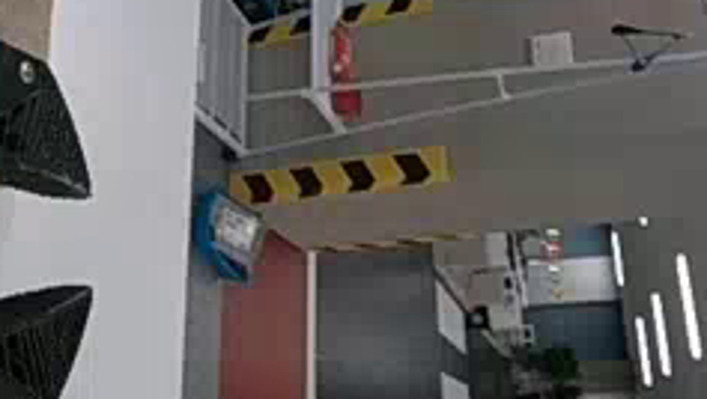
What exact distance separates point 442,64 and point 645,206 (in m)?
0.978

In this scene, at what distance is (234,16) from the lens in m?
2.416

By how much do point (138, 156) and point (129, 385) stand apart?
0.532 feet

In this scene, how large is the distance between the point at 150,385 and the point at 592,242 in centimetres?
1315.7

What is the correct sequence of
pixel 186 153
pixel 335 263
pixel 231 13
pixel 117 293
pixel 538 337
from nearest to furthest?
pixel 117 293 < pixel 186 153 < pixel 231 13 < pixel 335 263 < pixel 538 337

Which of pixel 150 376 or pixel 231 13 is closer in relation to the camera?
pixel 150 376

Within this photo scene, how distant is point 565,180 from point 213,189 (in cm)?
121.1

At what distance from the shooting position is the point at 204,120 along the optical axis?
7.055 feet

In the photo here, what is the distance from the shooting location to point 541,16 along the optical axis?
2.218 meters

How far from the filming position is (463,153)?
2.136 m

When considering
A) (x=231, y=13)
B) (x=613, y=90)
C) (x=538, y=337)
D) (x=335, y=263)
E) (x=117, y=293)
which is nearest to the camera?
(x=117, y=293)

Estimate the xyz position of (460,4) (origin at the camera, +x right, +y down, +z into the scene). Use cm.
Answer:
(36.8, -67.8, 232.9)

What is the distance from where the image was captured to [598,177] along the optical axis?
7.379 ft

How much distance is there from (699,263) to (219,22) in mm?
6429

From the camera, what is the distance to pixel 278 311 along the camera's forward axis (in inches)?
110.82

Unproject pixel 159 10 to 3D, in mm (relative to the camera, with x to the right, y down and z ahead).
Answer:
(-155, -150, 515)

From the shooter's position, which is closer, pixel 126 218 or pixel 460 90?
pixel 126 218

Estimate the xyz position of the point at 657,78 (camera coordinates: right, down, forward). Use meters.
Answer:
(0.909, -0.360, 2.027)

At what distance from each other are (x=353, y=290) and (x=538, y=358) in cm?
1008.4

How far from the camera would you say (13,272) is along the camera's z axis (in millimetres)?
335

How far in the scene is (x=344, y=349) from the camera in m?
3.575

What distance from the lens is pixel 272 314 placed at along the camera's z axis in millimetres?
2743

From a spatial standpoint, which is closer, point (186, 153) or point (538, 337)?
point (186, 153)
